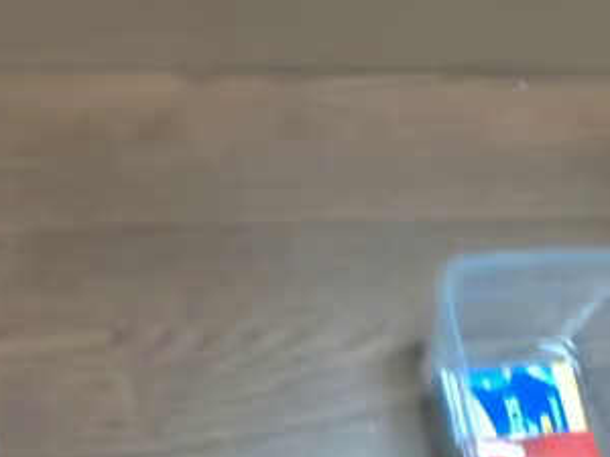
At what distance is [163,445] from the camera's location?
1.338ft

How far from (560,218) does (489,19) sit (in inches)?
7.18

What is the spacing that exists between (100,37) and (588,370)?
46.4cm

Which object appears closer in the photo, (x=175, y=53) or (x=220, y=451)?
(x=220, y=451)

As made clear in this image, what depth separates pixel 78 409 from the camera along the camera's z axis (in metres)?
0.418

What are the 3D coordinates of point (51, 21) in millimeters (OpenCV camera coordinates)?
(-212, -174, 547)

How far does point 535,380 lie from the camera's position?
15.86 inches

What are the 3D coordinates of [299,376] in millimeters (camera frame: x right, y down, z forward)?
(-3, 97, 437)

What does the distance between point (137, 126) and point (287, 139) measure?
0.126 meters

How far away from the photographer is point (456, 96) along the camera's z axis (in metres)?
0.584

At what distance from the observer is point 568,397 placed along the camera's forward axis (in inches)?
15.70

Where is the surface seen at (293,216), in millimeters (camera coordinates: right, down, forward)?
(-9, -10, 506)

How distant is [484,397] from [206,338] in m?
0.184

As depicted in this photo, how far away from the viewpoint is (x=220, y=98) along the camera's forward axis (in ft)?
1.869

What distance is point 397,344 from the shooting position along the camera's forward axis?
453 mm

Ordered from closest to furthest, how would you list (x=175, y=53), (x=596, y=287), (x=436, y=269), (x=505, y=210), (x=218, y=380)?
(x=596, y=287), (x=218, y=380), (x=436, y=269), (x=505, y=210), (x=175, y=53)

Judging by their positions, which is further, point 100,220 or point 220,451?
point 100,220

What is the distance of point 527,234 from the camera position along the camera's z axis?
19.94 inches

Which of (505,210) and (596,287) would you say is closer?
(596,287)

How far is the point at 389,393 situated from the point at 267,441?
0.279 ft

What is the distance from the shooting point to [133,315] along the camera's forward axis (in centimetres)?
45.5

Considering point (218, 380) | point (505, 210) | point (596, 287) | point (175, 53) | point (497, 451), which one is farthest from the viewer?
point (175, 53)

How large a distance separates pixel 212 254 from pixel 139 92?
0.179m
